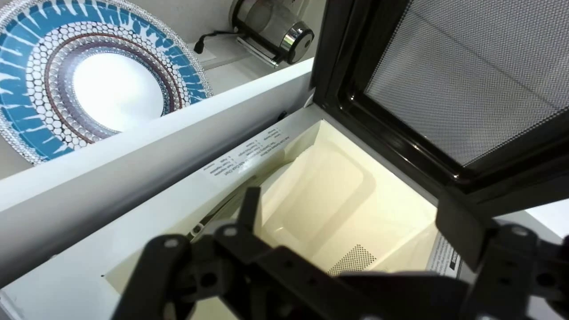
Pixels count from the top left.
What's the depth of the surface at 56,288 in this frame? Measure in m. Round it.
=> approx. 0.19 m
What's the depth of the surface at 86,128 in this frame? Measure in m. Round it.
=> approx. 0.59 m
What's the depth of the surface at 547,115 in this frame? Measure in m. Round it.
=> approx. 0.27 m
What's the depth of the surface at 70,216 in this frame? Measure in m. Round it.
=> approx. 0.21 m
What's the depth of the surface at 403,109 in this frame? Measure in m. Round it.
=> approx. 0.38 m
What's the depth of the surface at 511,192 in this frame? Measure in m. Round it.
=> approx. 0.32 m
